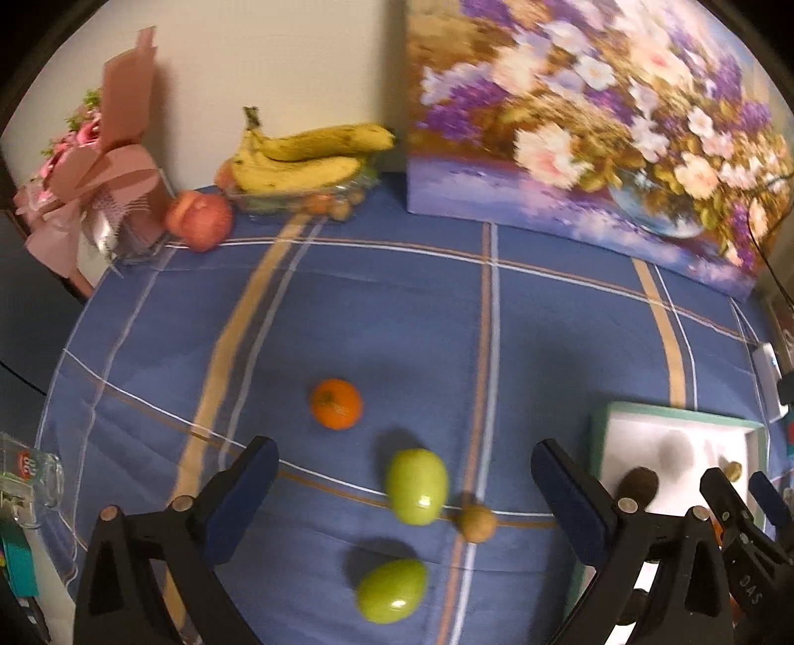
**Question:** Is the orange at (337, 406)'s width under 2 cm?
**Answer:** no

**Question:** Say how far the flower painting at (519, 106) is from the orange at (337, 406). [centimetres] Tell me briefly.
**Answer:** Roughly 31.7 cm.

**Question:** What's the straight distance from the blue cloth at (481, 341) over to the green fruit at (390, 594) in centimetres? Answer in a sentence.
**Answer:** It comes to 20.0 cm.

